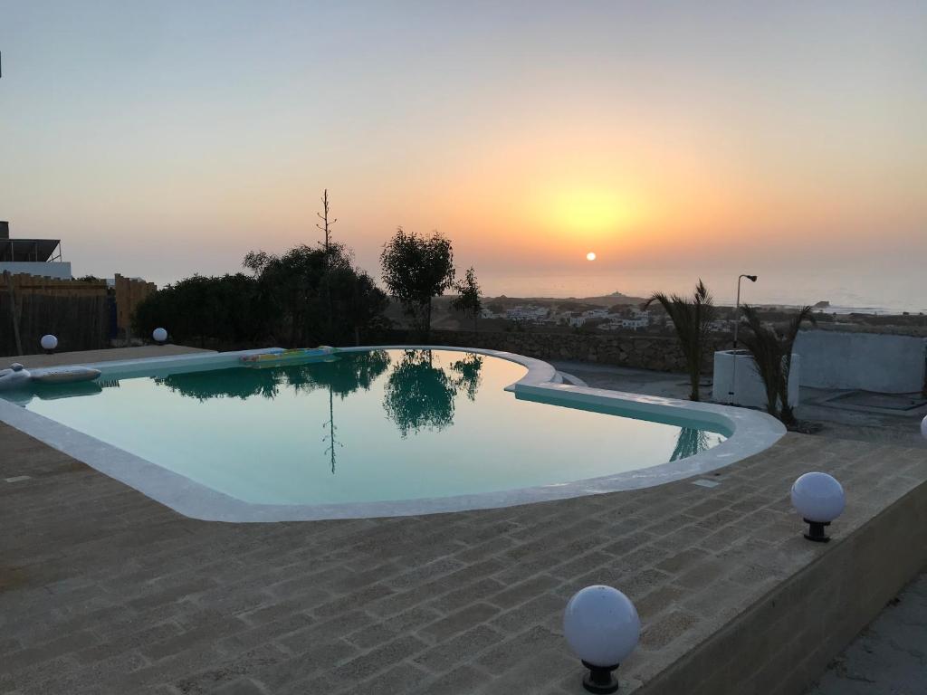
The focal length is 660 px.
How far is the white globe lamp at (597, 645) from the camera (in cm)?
191.1
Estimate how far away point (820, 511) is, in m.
3.172
